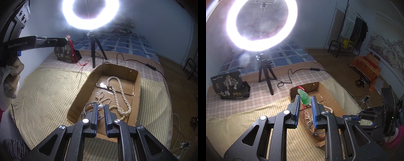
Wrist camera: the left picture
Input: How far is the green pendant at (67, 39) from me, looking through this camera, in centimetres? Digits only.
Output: 12.4
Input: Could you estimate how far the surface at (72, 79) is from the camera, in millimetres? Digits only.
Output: 360
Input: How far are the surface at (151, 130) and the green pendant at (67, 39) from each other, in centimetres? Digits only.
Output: 34.9
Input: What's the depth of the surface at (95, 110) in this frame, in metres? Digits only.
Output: 0.101
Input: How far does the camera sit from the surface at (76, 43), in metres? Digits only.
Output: 0.816
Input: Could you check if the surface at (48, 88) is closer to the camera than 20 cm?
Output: No
